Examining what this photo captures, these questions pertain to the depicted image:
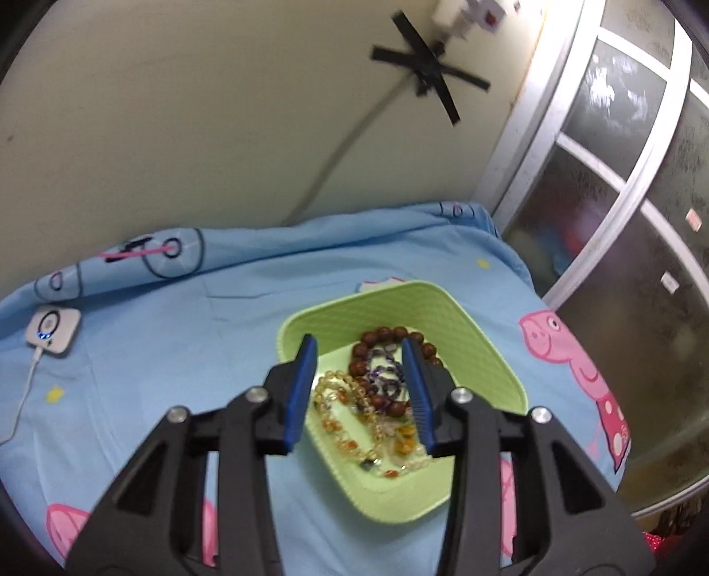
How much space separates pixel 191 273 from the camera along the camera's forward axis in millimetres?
245

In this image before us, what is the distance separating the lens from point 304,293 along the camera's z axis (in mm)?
286

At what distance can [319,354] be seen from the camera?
0.781 feet

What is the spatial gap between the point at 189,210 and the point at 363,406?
0.254m

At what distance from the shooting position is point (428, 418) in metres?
0.074

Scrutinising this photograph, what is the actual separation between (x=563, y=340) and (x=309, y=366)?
40.8cm

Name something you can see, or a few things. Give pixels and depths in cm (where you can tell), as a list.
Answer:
- glass sliding door [629, 231]
- green tray [479, 337]: 23.6 cm

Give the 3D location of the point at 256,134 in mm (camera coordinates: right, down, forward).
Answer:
(-99, -144, 228)

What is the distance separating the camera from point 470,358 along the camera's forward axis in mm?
241

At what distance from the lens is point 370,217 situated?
35.1cm

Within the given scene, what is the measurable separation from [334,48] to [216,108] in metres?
0.128

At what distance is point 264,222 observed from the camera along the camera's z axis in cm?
31.2

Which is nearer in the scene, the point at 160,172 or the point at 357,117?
the point at 160,172

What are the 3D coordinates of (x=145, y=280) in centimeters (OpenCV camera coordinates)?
(-21.6, 0.0, 21.8)

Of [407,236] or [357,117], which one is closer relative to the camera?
[357,117]

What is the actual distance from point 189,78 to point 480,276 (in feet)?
1.442

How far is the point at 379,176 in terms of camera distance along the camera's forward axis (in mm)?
359
